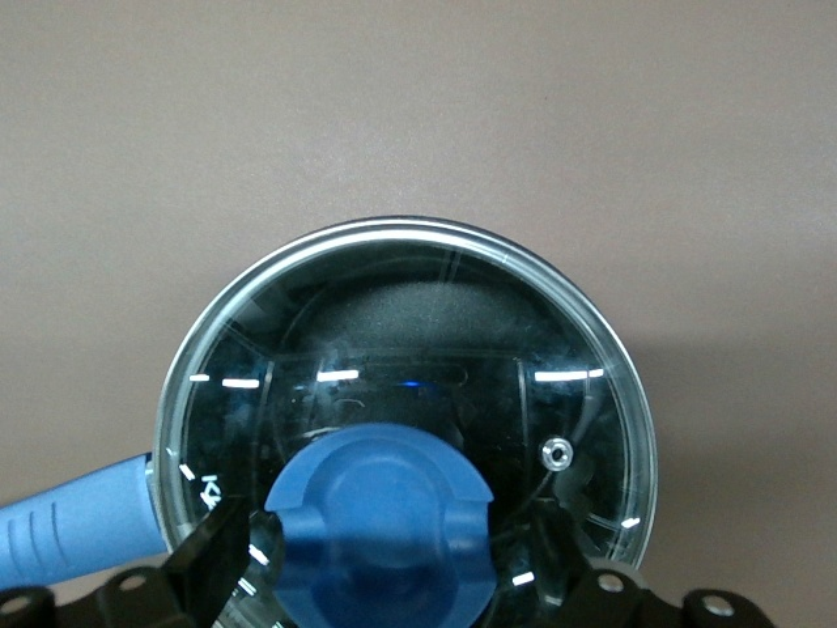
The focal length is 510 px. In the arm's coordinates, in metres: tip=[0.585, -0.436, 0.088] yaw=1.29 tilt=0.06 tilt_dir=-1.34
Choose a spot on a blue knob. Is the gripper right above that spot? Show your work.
Blue knob: at (379, 510)
Where the gripper would land: (390, 511)
Offset right in the picture ≈ 0.001 m
Offset up in the picture ≈ 0.018 m
Picture right, in the arm's axes = (cos(yaw), sin(yaw)) = (cos(1.29), sin(1.29)) = (0.277, 0.961)
Picture up, in the arm's axes = (-sin(yaw), cos(yaw)) = (-0.961, 0.277)
Move = offset right × picture right + offset up × picture up = 0.001 × (0.277, 0.961) + 0.018 × (-0.961, 0.277) = (-0.017, 0.006) m
New position = tip + move = (0.585, -0.436) + (-0.017, 0.006) = (0.568, -0.430) m
Distance to move = √((-0.017)² + 0.006²) = 0.018 m
Lined up (within 0.02 m)? 0.018 < 0.02, so yes
